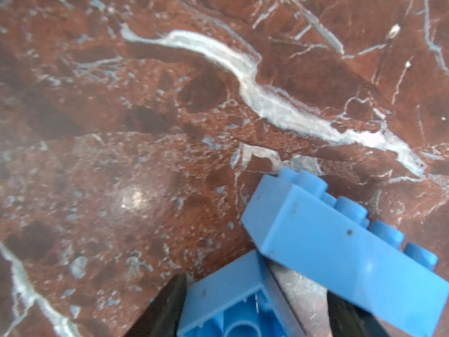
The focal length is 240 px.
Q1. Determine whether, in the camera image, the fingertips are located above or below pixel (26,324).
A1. The fingertips appear above pixel (26,324) in the camera image.

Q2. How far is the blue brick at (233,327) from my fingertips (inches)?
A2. The blue brick at (233,327) lies roughly 0.6 inches from the fingertips.

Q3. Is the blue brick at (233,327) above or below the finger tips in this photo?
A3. The blue brick at (233,327) appears below the finger tips in the photo.

